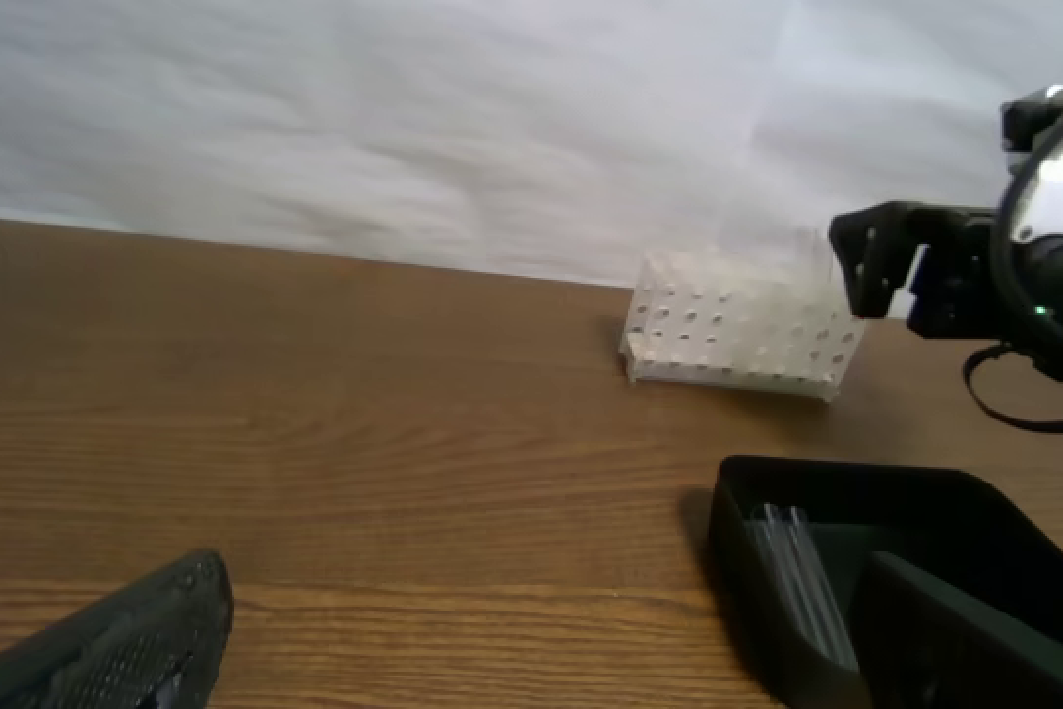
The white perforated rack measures 4.0 inches across.
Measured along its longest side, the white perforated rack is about 7.3 inches.
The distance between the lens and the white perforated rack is 19.3 inches.
